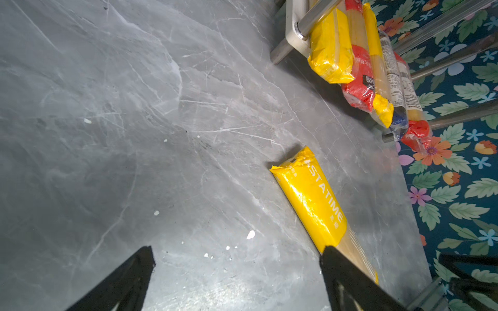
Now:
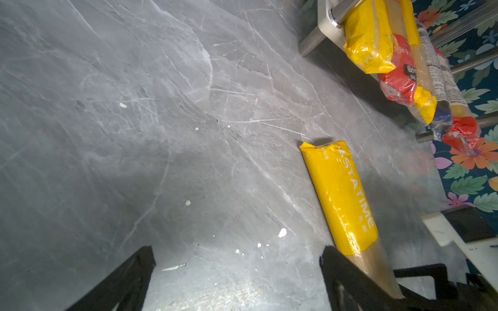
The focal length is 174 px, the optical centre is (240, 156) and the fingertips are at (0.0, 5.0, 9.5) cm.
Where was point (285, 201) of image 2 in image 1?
[254, 205]
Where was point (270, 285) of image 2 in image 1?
[238, 284]
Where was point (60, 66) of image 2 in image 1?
[18, 85]
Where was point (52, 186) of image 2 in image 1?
[13, 206]
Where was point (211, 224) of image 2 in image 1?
[180, 232]
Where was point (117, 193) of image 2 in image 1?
[82, 208]
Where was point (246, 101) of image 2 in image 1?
[216, 111]
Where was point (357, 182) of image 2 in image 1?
[325, 185]
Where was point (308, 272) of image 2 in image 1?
[275, 269]
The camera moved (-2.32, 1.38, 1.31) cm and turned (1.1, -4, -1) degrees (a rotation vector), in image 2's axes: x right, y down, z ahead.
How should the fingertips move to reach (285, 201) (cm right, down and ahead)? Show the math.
In image 1: (254, 205)
Lens distortion: small
Without the rotation = (254, 205) rotated by (-1.1, 4, 1) degrees = (266, 209)
Parallax in x = 266 - 285 = -19 px
Pixels from centre = 266 - 240 = 26 px
Depth = (focal length · move right - pixels from centre · move ahead) / parallax = (174 · (-2.32) - 26 · 1.31) / (-19) = (-403.68 - 34.06) / (-19) = -437.74 / (-19) = 23.0 cm
Right of the camera ≈ 5.9 cm
Down from the camera ≈ 5.7 cm
Offset = (right, down, depth) - fingertips = (5.9, 5.7, 23.0) - (0.0, 5.0, 9.5) = (5.9, 0.7, 13.5) cm
If I closed now, would that point be between the fingertips? no
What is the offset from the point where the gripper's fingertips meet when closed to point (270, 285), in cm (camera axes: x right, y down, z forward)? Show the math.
In image 1: (238, 284)
Lens distortion: small
Without the rotation = (238, 284) rotated by (-1.1, 4, 1) degrees = (248, 289)
Parallax in x = 248 - 270 = -22 px
Pixels from centre = 248 - 240 = 8 px
Depth = (focal length · move right - pixels from centre · move ahead) / parallax = (174 · (-2.32) - 8 · 1.31) / (-22) = (-403.68 - 10.48) / (-22) = -414.16 / (-22) = 18.8 cm
Right of the camera ≈ 3.2 cm
Down from the camera ≈ 13.1 cm
Offset = (right, down, depth) - fingertips = (3.2, 13.1, 18.8) - (0.0, 5.0, 9.5) = (3.2, 8.1, 9.3) cm
If I closed now, would that point be between the fingertips? no
